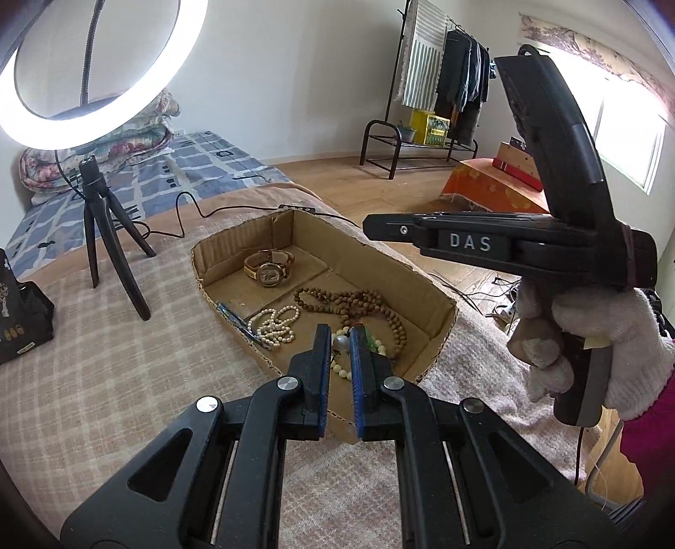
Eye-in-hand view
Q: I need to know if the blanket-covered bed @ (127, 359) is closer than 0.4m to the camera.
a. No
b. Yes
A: b.
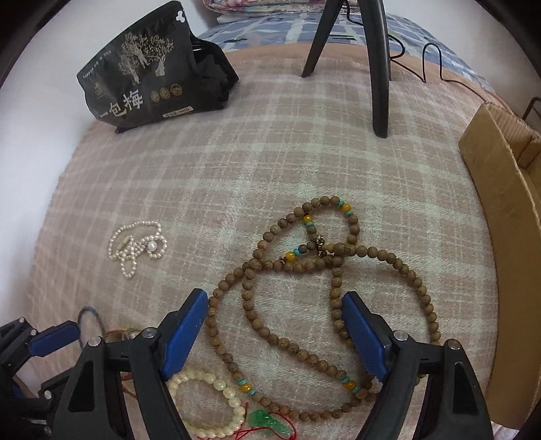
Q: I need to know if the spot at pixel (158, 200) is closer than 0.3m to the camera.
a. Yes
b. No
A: a.
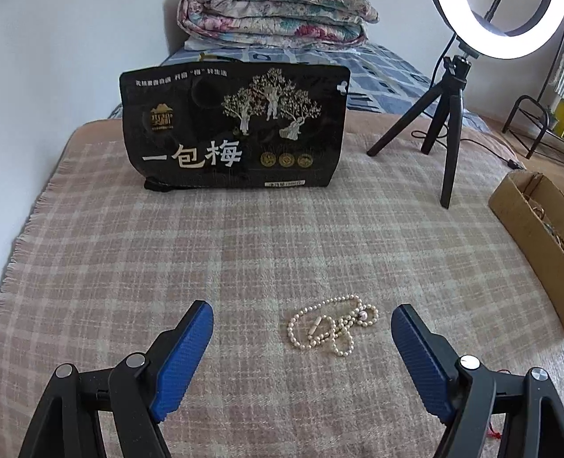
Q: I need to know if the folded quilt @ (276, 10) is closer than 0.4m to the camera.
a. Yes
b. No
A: b.
